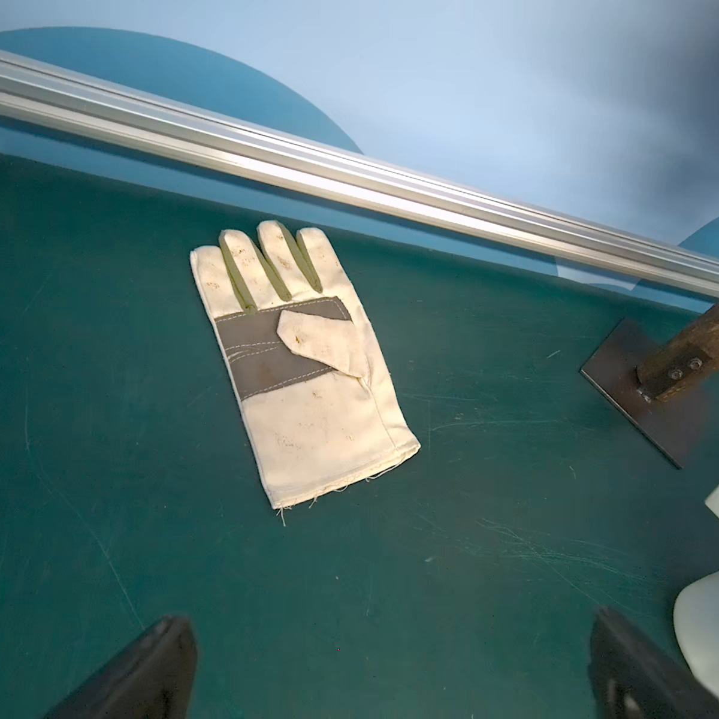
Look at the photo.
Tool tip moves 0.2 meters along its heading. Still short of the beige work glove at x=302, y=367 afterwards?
yes
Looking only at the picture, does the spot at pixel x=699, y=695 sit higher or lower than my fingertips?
lower
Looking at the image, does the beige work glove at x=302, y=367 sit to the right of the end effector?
no
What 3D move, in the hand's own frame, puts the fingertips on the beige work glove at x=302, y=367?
0.073 meters left, 0.051 meters down, 0.242 meters forward
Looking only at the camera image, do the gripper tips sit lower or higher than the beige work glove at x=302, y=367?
lower
